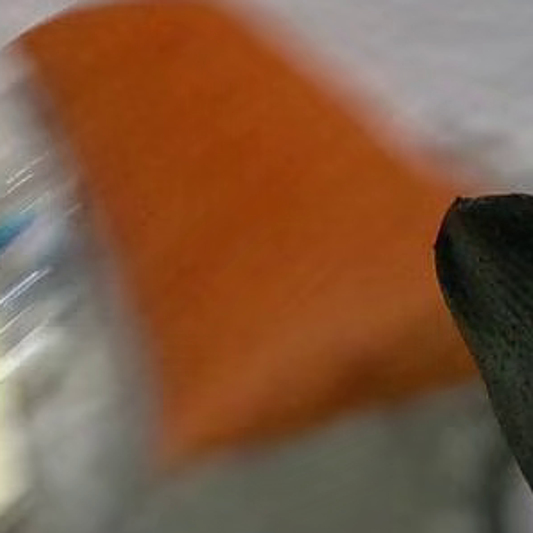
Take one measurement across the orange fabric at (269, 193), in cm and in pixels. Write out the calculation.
Real size: about 17.3 cm
Opposite edges: (114, 246), (394, 151)
Size in the image = sqrt((394 - 114)^2 + (246 - 151)^2) = 296 px
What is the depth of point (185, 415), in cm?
31.9
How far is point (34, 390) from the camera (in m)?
0.42
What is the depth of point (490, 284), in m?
0.09
